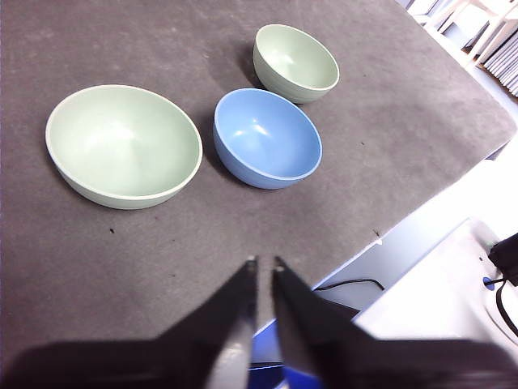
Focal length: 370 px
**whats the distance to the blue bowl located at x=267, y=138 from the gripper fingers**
376 millimetres.

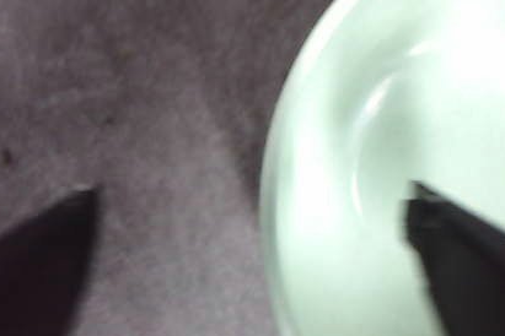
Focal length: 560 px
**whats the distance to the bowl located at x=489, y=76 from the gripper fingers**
93 millimetres.

